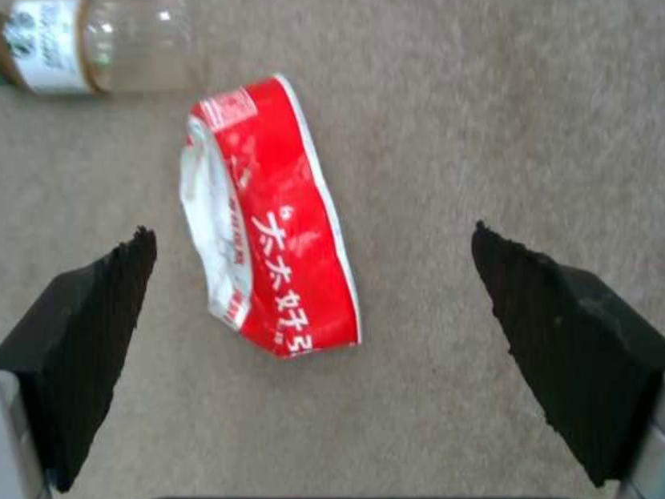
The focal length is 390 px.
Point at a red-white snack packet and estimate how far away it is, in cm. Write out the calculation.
Pixel: (259, 207)
Opposite edges: (194, 241), (333, 205)
Span in the image = sqrt((333 - 194)^2 + (241 - 205)^2) = 144 px
Physical span: about 10.4 cm
Depth = focal length * physical span / span in the image = 390 * 10.4 / 144 = 28.2 cm
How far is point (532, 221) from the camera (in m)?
0.301
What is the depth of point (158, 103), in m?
0.321
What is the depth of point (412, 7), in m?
0.336
